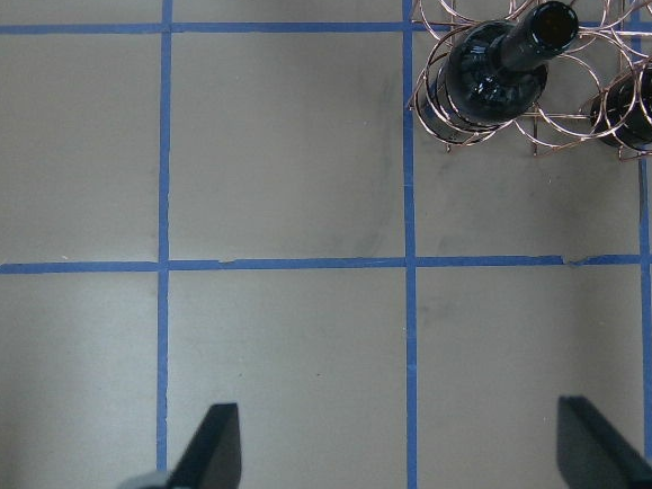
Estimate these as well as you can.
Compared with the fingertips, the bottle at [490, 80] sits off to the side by three inches to the right.
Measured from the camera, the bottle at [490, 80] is fourteen inches away.
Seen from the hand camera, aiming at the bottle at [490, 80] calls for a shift up.
